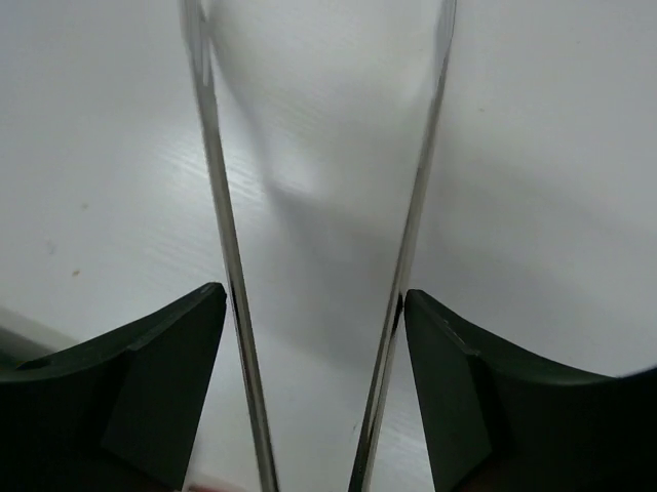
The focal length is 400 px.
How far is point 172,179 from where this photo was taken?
23.4 centimetres

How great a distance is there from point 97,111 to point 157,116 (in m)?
0.035

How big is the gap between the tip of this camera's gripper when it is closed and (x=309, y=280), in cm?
9.2

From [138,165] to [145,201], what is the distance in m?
0.021

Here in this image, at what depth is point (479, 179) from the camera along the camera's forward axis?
9.12 inches

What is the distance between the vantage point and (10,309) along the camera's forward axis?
0.248 meters

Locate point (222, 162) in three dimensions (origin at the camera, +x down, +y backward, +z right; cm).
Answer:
(-5.0, -23.2, -6.1)

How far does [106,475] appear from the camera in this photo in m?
0.077

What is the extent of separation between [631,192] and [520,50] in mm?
104

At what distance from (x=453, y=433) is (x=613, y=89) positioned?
0.227 meters

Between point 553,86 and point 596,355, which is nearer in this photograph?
point 553,86

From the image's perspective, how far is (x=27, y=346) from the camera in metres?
0.250

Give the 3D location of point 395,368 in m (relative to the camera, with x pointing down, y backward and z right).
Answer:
(0.074, -0.249, 0.042)

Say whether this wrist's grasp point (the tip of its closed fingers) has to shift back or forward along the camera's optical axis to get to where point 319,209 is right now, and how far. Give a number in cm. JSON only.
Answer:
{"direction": "forward", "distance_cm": 8.6}

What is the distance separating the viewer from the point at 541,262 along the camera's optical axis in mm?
238

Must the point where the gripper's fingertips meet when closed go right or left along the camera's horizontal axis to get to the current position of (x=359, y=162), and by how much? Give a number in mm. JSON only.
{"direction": "right", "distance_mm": 24}

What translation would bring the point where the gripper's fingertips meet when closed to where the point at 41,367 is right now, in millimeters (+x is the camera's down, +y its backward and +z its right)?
(5, 76, -47)

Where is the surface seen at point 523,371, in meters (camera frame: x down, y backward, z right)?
(0.022, -0.072, 0.035)

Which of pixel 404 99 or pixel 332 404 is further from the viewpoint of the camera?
pixel 332 404

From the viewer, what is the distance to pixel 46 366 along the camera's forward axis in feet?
0.243

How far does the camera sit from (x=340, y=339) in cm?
24.7

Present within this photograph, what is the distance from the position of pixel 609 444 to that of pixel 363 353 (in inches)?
8.13

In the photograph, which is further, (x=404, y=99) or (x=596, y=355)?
(x=596, y=355)

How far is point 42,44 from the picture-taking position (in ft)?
0.736

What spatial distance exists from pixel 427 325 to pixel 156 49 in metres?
0.212
